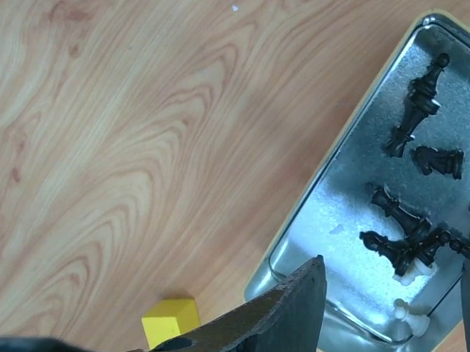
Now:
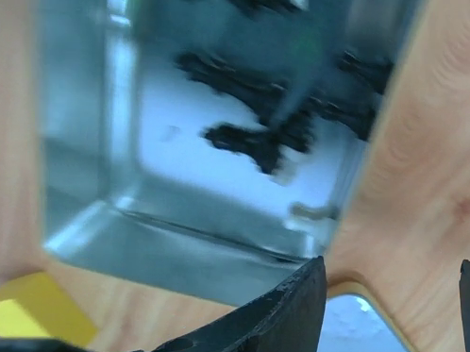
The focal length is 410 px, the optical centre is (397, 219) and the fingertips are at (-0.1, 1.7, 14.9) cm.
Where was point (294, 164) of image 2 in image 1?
[419, 273]
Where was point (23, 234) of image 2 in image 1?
[194, 269]
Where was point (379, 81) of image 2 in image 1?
out of view
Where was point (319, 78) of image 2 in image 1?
[454, 222]
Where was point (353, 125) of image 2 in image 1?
out of view
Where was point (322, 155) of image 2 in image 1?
[437, 270]
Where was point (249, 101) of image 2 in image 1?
[406, 226]
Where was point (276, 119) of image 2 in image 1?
[416, 239]
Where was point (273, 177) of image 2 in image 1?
[399, 278]
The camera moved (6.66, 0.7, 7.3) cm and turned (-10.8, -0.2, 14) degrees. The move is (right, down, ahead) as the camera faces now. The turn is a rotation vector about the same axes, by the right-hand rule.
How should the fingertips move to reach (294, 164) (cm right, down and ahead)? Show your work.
Match in image 1: (419, 273)
Lens distortion: small
With the camera's turn undone = (419, 273) rotated by (10.8, 0.2, -14) degrees = (423, 189)
Shift in x = 423 - 294 = 129 px
Pixels from centre = 423 - 397 = 26 px
Depth = (focal length × move right - pixels from centre × move ahead) / shift = (410 × 6.66 - 26 × 7.3) / 129 = (2730.6 - 189.8) / 129 = 2540.8 / 129 = 19.7 cm
Right of the camera = (x - centre x) × depth / focal length = (294 - 397) × 19.7 / 410 = -4.9 cm
Down from the camera = (y - centre y) × depth / focal length = (164 - 219) × 19.7 / 410 = -2.6 cm
From the fingertips = (right, down, depth) - fingertips = (-4.9, -2.6, 19.7) - (-0.1, 1.7, 14.9) = (-4.8, -4.3, 4.8) cm
Is that point where the fingertips would close? no
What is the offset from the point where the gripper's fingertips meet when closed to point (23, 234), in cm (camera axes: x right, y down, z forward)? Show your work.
Match in image 1: (194, 269)
Lens distortion: small
With the camera's turn undone = (194, 269) rotated by (10.8, 0.2, -14) degrees = (207, 239)
Shift in x = 207 - 23 = 184 px
Pixels from centre = 207 - 397 = -190 px
Depth = (focal length × move right - pixels from centre × move ahead) / shift = (410 × 6.66 - (-190) × 7.3) / 184 = (2730.6 - (-1387)) / 184 = 4117.6 / 184 = 22.4 cm
Right of the camera ≈ -20.8 cm
Down from the camera ≈ 0.8 cm
From the fingertips = (right, down, depth) - fingertips = (-20.8, 0.8, 22.4) - (-0.1, 1.7, 14.9) = (-20.7, -0.9, 7.5) cm
Is that point where the fingertips would close? no
